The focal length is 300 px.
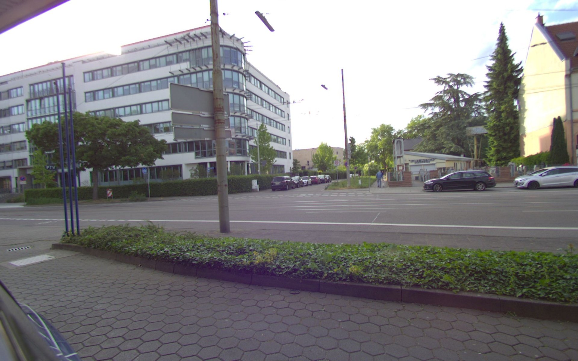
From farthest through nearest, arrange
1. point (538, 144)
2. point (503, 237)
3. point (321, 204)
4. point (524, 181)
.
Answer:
point (538, 144)
point (524, 181)
point (321, 204)
point (503, 237)

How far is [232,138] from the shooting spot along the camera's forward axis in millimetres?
9901

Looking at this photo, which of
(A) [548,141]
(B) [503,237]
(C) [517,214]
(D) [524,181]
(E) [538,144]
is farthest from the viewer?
(E) [538,144]

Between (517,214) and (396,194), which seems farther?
(396,194)

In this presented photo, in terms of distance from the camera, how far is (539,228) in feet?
26.5

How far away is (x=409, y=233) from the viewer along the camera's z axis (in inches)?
314

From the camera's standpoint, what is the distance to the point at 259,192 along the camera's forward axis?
1379 inches

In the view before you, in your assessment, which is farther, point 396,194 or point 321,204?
point 396,194

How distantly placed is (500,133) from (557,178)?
69.9 feet

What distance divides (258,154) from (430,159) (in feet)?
77.7

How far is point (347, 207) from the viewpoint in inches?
595

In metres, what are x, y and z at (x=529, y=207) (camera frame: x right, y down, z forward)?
(9.43, 1.05, 11.58)

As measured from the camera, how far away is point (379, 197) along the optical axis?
20.8 meters

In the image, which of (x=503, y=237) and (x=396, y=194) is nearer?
(x=503, y=237)

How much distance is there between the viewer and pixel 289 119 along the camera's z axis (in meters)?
74.3

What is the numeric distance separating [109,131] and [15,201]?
25.1 metres

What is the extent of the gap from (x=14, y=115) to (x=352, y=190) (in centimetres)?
6120

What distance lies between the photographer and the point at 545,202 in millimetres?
12642

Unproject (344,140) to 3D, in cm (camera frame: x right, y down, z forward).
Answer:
(613, -383, 3053)

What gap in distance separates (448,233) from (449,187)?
1744 cm

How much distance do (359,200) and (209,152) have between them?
34998 millimetres

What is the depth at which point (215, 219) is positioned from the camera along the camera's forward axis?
13.5 m

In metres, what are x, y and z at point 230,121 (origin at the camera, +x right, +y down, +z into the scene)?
(-1.80, -1.85, 9.95)
